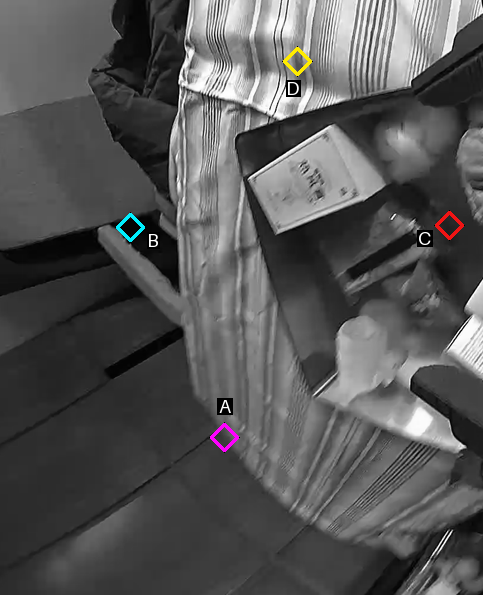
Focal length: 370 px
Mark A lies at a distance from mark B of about 0.685 metres.
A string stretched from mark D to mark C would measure 0.180 metres.
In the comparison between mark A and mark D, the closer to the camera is mark D.
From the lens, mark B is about 1.066 metres away.
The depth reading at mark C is 0.223 metres.
